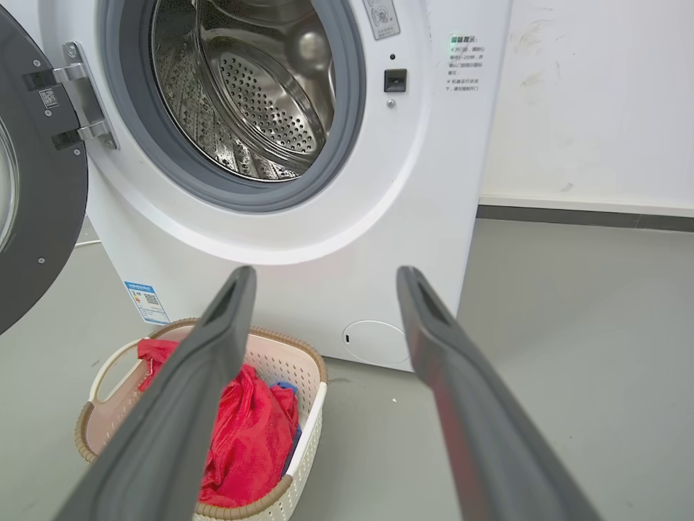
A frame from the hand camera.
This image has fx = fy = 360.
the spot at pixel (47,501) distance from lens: 0.481 m
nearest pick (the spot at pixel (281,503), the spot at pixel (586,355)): the spot at pixel (281,503)
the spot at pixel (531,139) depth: 0.911 m
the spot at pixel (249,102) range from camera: 0.783 m
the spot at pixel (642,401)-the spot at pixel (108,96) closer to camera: the spot at pixel (108,96)
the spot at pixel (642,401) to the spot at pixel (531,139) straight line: 0.618 m
